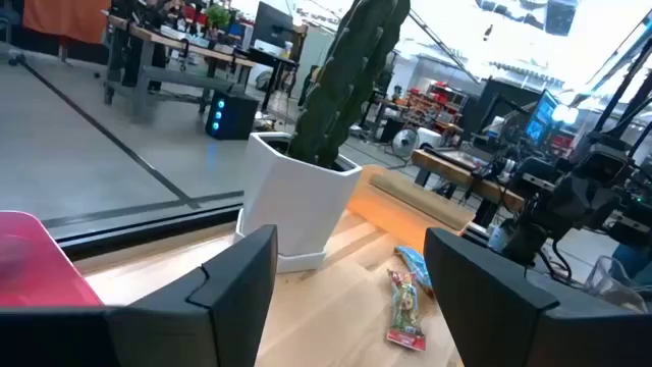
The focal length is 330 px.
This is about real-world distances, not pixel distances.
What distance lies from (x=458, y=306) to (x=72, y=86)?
444.9cm

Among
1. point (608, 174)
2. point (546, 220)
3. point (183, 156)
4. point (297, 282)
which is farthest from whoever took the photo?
point (183, 156)

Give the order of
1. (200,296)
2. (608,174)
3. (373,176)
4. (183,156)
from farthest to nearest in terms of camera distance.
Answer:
(183,156), (373,176), (608,174), (200,296)

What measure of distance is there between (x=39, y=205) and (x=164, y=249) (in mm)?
1759

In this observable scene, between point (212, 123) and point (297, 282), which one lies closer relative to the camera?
point (297, 282)

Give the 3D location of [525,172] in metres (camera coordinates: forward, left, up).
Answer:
(0.527, -0.316, 0.022)

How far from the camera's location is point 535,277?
7.0 cm

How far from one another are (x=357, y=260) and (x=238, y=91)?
3.361 m

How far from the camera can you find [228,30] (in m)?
3.155

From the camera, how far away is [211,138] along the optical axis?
3432 millimetres

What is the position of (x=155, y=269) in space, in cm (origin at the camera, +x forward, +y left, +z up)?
(33.2, 17.5, -8.4)

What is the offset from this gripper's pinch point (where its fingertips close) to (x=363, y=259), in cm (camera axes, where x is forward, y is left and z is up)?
(39.2, -4.3, -9.1)

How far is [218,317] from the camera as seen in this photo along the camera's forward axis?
61 millimetres

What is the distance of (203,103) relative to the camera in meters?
3.887

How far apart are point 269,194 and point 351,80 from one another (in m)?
0.153

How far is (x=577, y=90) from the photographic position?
4360mm

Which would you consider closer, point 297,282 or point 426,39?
point 297,282

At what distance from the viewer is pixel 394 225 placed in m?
0.623

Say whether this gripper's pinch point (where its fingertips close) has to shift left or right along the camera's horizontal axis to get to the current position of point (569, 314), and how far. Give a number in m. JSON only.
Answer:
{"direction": "right", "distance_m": 0.031}

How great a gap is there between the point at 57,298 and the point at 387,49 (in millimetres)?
375

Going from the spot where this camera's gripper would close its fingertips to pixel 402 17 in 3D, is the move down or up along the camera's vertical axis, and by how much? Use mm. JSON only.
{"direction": "up", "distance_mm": 195}

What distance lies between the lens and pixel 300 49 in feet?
14.389

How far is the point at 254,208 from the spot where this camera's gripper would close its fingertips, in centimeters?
29.2

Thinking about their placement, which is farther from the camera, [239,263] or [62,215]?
[62,215]

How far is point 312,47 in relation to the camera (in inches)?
179.50

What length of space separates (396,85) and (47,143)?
4.304 m

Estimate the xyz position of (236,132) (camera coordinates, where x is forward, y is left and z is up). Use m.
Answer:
(3.461, 0.960, 0.572)
